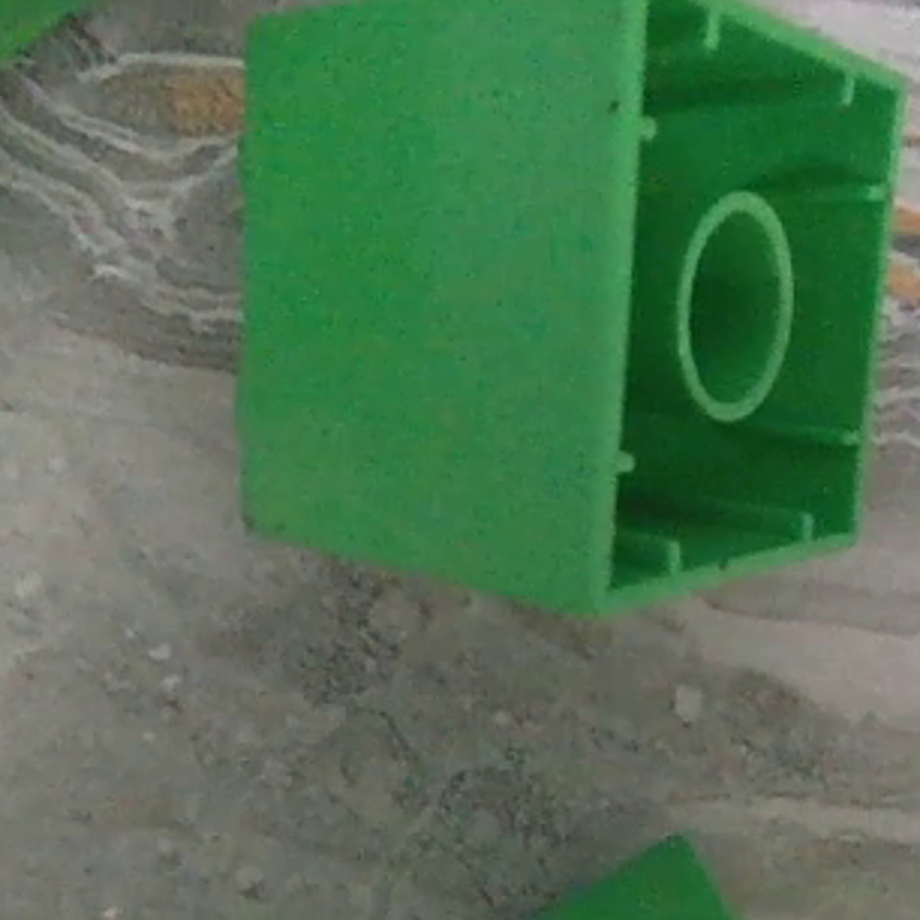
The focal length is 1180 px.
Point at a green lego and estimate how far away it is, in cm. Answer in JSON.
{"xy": [572, 202], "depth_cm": 5.7}
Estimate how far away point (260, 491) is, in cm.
7.5
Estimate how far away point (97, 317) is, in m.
0.084
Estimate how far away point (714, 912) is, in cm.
8.6
